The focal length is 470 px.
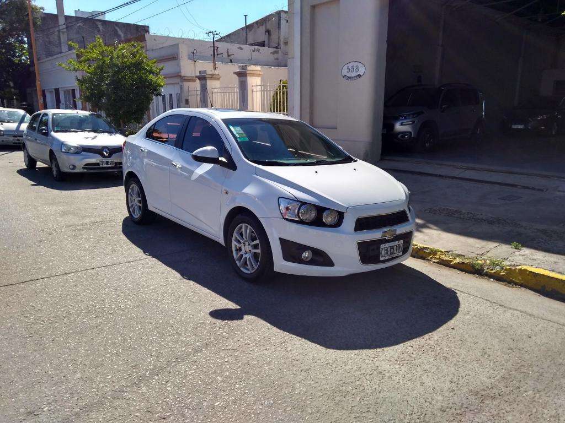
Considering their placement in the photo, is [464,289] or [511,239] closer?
[464,289]

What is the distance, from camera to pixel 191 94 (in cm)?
1894

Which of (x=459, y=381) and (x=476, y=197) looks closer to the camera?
(x=459, y=381)

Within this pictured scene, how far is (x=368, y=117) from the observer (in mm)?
11250

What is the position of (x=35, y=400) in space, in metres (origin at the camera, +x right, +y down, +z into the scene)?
(-1.54, 1.18, 2.92)

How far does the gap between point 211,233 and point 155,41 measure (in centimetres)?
2067

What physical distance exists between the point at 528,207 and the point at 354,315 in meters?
4.75

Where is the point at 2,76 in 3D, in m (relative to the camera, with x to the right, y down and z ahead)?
(-21.29, -10.30, 35.69)

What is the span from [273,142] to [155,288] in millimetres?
2067

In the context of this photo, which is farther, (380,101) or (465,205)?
(380,101)

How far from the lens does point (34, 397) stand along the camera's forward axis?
2.95 meters

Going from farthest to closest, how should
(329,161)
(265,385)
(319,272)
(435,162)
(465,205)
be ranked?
(435,162) → (465,205) → (329,161) → (319,272) → (265,385)

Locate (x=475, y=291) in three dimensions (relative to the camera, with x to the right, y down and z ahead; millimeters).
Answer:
(1947, 805, 4738)

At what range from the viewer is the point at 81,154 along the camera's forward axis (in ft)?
33.2

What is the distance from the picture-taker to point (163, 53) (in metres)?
21.0

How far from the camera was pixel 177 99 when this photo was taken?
797 inches

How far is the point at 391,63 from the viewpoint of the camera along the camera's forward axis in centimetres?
1571

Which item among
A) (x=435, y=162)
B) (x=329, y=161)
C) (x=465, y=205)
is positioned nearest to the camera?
(x=329, y=161)

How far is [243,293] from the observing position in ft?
15.0

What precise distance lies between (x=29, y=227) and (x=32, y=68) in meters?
35.7

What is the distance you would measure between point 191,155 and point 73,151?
575 centimetres

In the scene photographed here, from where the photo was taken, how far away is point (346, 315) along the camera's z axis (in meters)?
4.13

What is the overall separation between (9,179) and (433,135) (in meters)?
10.8
